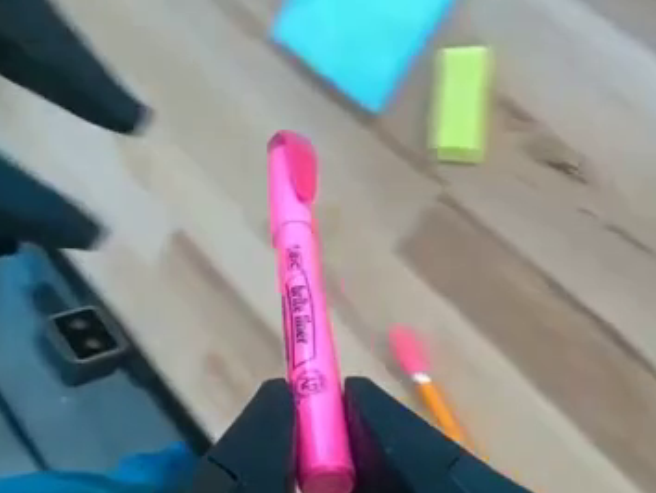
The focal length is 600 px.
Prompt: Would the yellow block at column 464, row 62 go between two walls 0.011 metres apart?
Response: nope

